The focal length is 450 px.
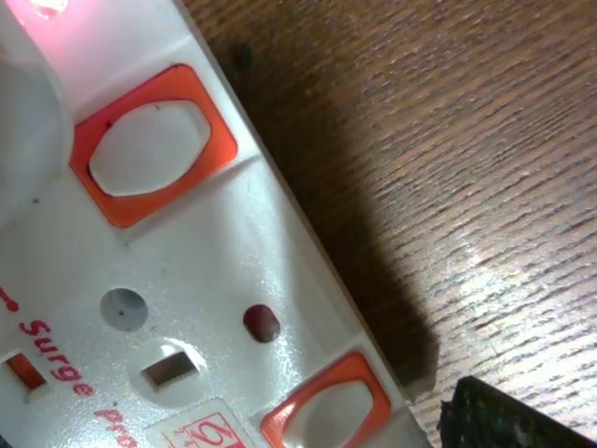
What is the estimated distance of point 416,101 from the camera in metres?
0.087

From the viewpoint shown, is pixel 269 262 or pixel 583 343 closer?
pixel 269 262

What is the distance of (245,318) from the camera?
6.9 centimetres

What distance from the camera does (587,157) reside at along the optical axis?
93 millimetres

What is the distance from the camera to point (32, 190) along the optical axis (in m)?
0.058

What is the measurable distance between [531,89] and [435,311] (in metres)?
0.047

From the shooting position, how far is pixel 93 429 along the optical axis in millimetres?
72

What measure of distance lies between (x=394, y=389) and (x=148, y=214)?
5.3 cm

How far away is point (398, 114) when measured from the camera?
8.7cm

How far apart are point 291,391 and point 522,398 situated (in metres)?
0.064

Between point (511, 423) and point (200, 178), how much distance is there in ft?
0.213

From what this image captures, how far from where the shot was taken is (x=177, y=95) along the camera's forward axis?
0.060 m

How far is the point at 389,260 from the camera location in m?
0.095

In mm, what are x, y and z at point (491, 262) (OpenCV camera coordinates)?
(39, 8, 98)

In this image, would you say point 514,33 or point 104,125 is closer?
point 104,125

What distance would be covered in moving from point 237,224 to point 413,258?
0.045m

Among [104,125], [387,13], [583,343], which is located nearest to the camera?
[104,125]

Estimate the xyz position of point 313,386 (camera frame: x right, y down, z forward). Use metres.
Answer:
(0.002, 0.027, 0.075)

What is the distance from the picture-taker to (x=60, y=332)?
0.215ft

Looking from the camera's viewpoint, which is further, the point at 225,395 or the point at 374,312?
the point at 374,312

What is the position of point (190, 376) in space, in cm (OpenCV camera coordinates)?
(-1.7, 2.5, 7.0)

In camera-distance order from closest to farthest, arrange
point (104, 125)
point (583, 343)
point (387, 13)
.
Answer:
point (104, 125) → point (387, 13) → point (583, 343)
